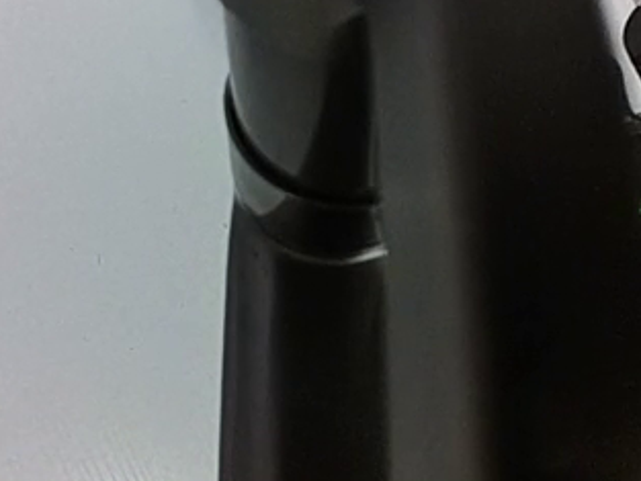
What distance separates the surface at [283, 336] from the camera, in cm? Somewhere near 8.1 cm.
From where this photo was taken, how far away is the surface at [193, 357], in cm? Estimated at 35.1 cm.
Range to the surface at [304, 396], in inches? 3.1 in.
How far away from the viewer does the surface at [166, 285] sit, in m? The depth is 0.353 m.
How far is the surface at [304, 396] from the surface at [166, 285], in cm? Roughly 28.4 cm.
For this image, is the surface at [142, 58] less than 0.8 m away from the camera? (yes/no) Yes.
